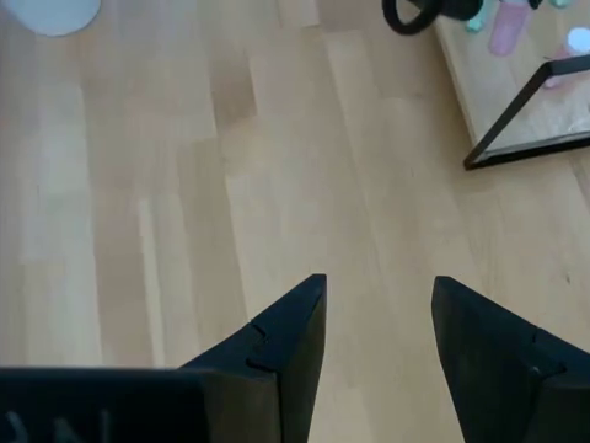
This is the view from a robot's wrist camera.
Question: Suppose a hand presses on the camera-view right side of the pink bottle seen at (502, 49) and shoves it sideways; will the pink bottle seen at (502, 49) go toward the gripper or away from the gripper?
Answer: Toward the gripper

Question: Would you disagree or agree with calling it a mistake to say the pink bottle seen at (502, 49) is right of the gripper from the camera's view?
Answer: Disagree

